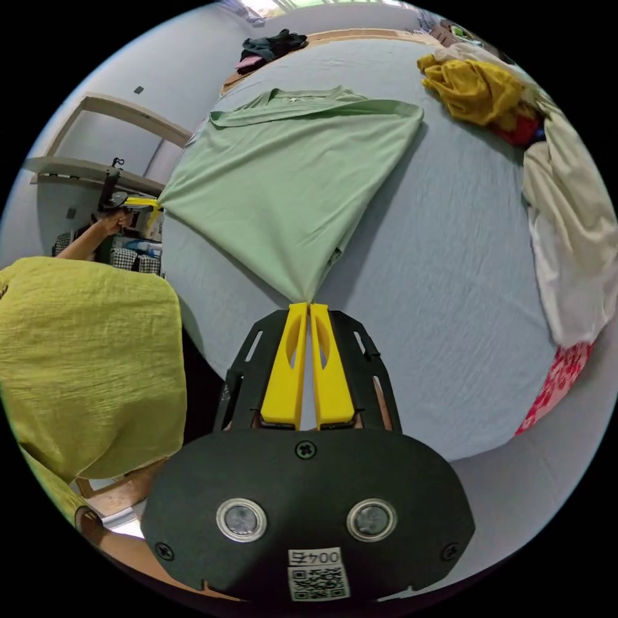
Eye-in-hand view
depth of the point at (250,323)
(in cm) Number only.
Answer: 33.3
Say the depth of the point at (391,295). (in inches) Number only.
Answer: 9.5
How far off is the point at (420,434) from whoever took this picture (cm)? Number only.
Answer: 23.0
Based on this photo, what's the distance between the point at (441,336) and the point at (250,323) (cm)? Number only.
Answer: 32.7
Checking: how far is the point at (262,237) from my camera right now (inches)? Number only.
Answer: 11.8
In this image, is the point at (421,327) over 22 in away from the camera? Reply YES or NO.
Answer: NO
